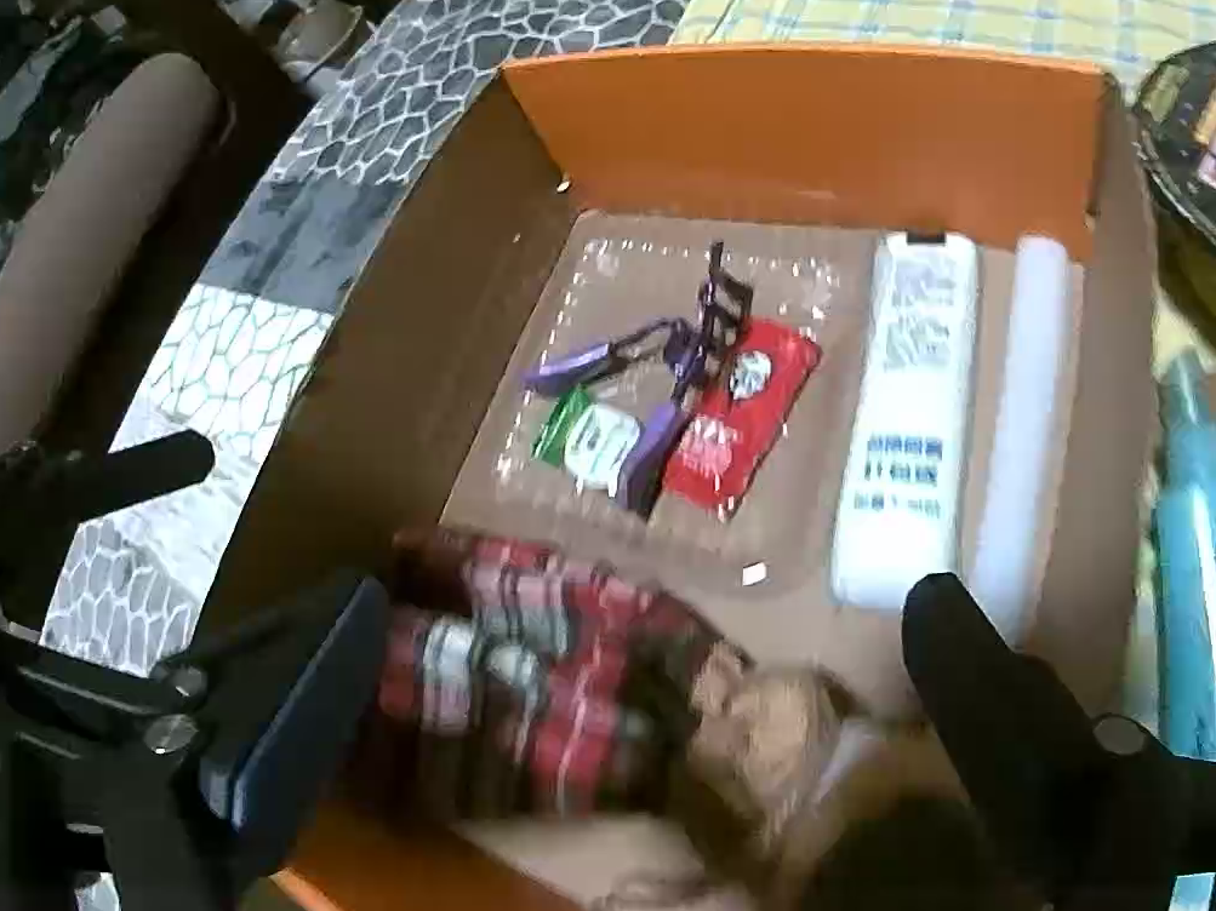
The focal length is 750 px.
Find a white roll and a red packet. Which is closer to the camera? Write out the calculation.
White roll: pixel (1040, 294), depth ≈ 24.6 cm
Red packet: pixel (743, 410), depth ≈ 27.4 cm
Depths: 24.6 < 27.4
Closer to the camera: white roll
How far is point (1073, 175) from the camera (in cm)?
22.1
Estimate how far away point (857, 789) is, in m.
0.148
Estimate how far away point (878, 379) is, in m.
0.249
